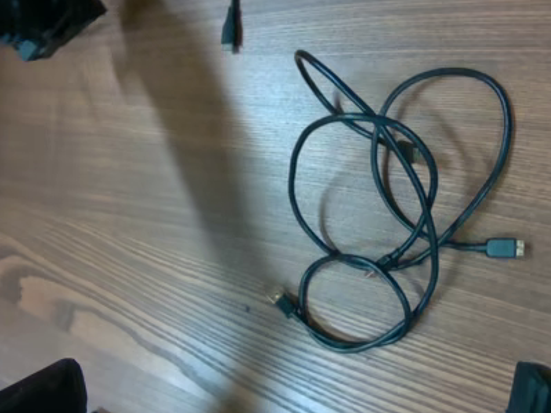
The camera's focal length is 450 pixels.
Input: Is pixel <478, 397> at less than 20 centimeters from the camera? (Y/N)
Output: N
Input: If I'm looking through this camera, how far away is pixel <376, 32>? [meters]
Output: approximately 0.393 meters
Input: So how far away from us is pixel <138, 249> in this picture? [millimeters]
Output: approximately 542 millimeters
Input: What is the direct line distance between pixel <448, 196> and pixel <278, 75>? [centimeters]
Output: approximately 20.3 centimeters
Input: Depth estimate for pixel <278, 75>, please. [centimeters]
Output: approximately 44.6 centimeters
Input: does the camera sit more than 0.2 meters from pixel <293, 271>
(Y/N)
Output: Y
